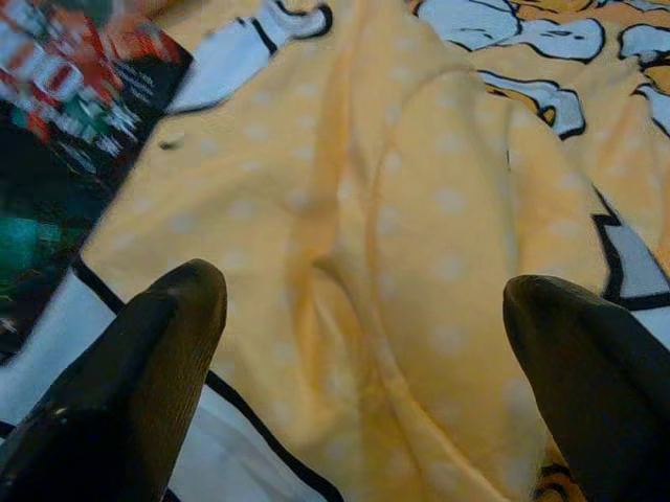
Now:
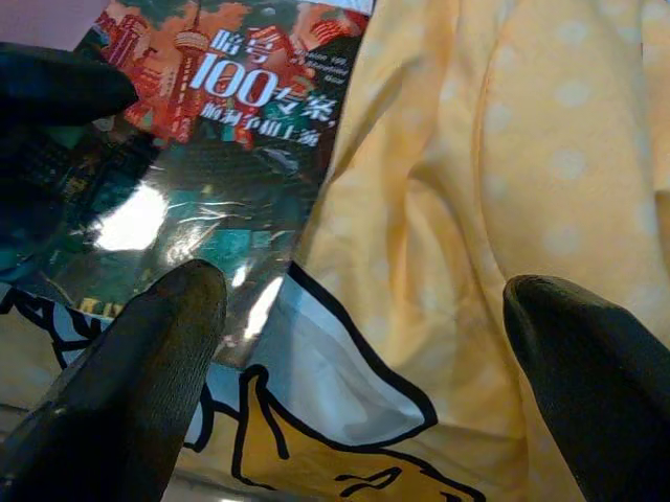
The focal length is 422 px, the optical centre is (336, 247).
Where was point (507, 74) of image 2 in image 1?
[395, 180]
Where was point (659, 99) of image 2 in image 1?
[522, 204]
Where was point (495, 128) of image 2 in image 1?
[386, 231]
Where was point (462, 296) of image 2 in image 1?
[366, 383]
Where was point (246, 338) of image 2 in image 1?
hidden
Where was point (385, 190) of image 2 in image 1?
[292, 281]
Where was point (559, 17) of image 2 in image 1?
[439, 128]
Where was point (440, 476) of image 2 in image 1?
out of view
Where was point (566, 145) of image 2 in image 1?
[446, 250]
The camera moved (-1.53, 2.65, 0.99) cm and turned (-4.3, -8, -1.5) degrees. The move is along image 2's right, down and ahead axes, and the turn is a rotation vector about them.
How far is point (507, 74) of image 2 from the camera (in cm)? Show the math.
Same point in image 1: (395, 180)
Lens distortion: small
Corrected for the turn = (395, 180) rotated by (4.3, 8, 1.5) degrees = (460, 147)
Disparity in y = 147 - 74 = 73 px
Pixels from centre = 147 - 247 = -100 px
Depth = (focal length · move down - pixels from centre · move ahead) / disparity = (422 · 2.65 - (-100) · 0.99) / 73 = (1118.3 - (-99)) / 73 = 1217.3 / 73 = 16.7 cm
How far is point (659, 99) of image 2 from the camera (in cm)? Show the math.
Same point in image 1: (522, 204)
Lens distortion: small
Corrected for the turn = (522, 204) rotated by (4.3, 8, 1.5) degrees = (602, 173)
Disparity in y = 173 - 99 = 74 px
Pixels from centre = 173 - 247 = -74 px
Depth = (focal length · move down - pixels from centre · move ahead) / disparity = (422 · 2.65 - (-74) · 0.99) / 74 = (1118.3 - (-73.26)) / 74 = 1191.56 / 74 = 16.1 cm
